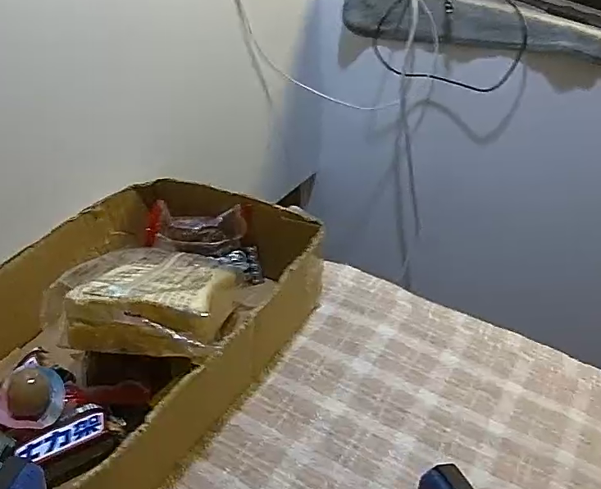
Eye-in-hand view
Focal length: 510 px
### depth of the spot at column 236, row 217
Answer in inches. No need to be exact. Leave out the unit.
15

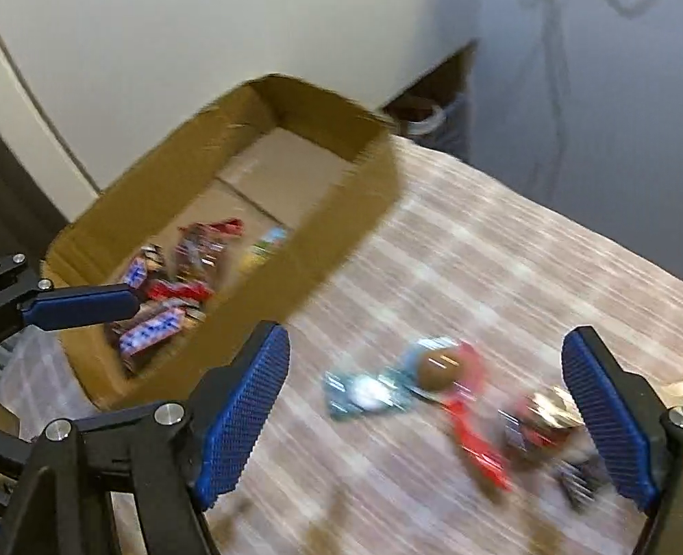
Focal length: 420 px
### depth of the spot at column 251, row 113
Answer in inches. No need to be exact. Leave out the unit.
14

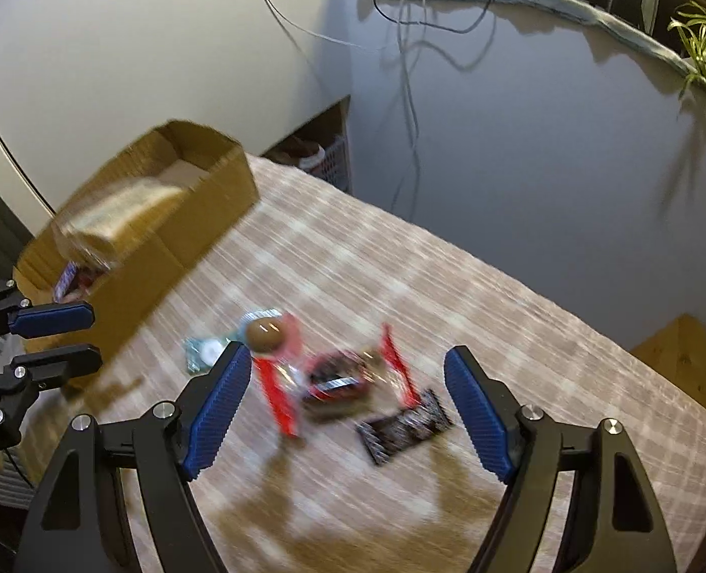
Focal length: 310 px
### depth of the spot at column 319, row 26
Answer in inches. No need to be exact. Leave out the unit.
17

